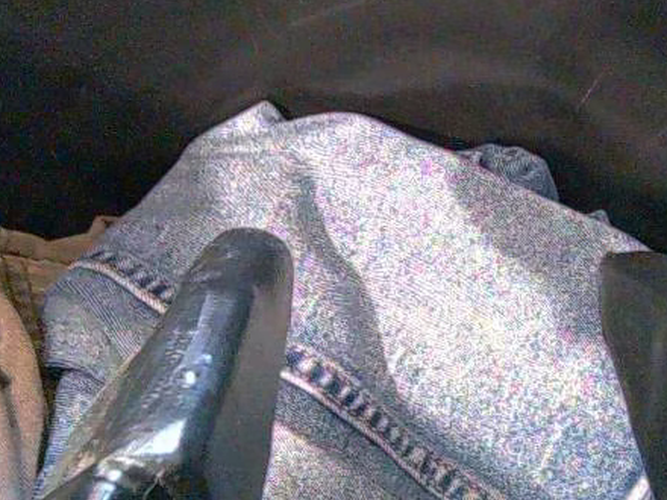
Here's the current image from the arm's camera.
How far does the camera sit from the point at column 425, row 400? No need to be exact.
Estimated at 21 cm.

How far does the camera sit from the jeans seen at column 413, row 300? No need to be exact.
Estimated at 21 cm.

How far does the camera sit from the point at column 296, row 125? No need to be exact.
Estimated at 24 cm.

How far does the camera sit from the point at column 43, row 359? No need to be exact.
Estimated at 19 cm.

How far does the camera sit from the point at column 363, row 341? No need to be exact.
Estimated at 21 cm.

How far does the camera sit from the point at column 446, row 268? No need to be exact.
Estimated at 20 cm.

